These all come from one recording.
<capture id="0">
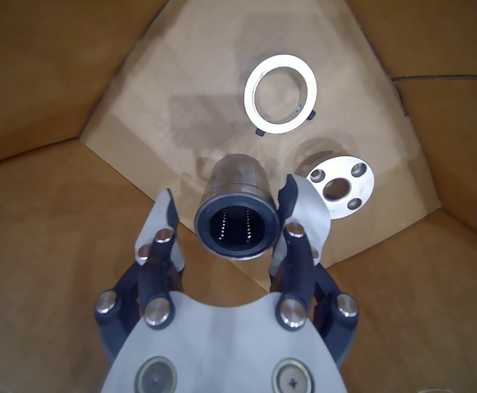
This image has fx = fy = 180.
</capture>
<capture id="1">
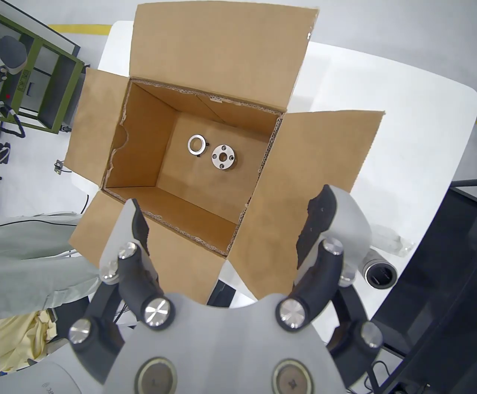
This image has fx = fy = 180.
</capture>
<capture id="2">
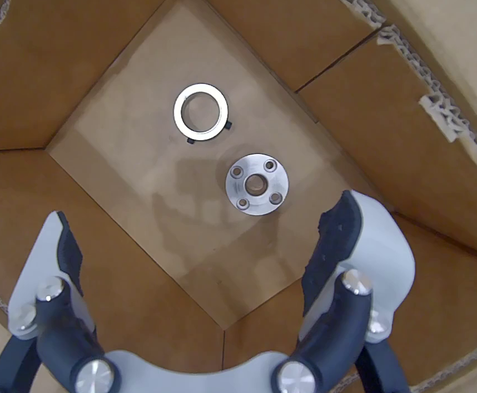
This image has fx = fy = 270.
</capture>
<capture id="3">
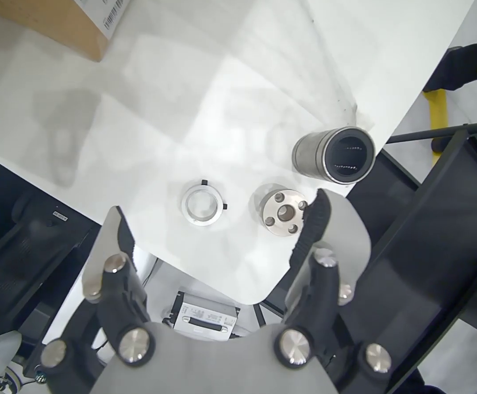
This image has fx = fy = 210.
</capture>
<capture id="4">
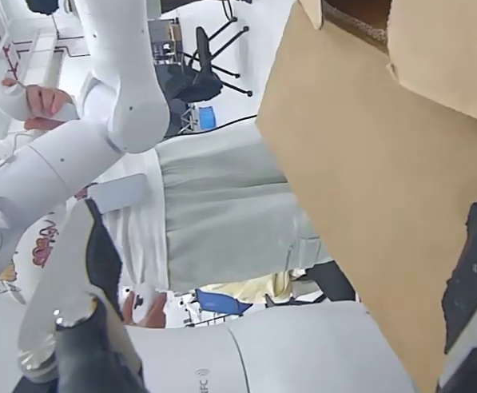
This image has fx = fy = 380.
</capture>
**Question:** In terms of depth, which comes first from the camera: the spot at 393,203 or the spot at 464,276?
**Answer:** the spot at 464,276

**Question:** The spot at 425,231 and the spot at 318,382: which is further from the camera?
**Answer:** the spot at 318,382

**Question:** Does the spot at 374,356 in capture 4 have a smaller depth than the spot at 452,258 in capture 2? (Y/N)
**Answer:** N

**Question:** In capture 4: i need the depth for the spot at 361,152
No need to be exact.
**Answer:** 9 inches

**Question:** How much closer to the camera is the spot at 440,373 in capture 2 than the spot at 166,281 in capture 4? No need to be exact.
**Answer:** 27 inches

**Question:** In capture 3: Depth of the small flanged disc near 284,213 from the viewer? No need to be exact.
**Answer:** 10 inches

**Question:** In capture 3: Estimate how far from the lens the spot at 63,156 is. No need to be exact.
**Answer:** 9 inches

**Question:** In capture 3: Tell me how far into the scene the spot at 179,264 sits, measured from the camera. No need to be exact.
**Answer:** 10 inches

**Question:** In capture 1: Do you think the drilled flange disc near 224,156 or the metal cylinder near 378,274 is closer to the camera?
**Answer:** the metal cylinder

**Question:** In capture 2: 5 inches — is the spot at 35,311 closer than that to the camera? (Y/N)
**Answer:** Y

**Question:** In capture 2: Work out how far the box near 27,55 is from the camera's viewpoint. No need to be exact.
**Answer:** 6 inches

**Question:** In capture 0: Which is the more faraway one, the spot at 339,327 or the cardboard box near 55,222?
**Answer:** the cardboard box near 55,222

